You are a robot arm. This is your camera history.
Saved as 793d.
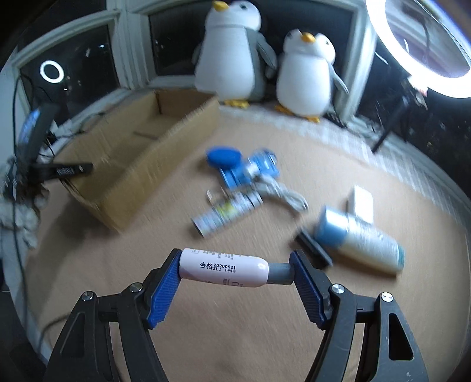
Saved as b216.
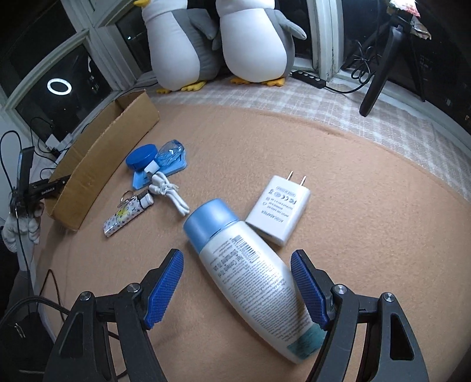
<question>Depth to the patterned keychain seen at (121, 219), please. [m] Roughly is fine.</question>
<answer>0.18 meters.</answer>
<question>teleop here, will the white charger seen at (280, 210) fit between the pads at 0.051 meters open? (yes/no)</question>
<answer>Yes.</answer>
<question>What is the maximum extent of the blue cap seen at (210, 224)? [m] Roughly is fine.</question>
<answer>0.04 meters.</answer>
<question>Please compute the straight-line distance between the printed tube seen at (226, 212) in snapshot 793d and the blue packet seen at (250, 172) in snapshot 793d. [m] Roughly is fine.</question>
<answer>0.06 meters.</answer>
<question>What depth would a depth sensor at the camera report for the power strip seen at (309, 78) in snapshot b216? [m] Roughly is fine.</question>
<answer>0.24 meters.</answer>
